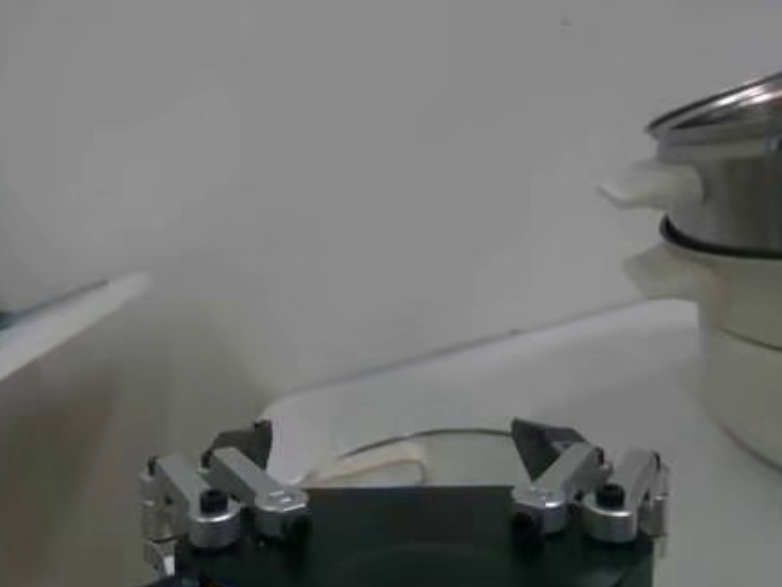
length the handle at 661,186 please
Report lengths in inches. Return JSON. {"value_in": 2.3}
Give me the range from the camera to the handle at 661,186. Report lengths in inches. Return JSON. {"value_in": 13.6}
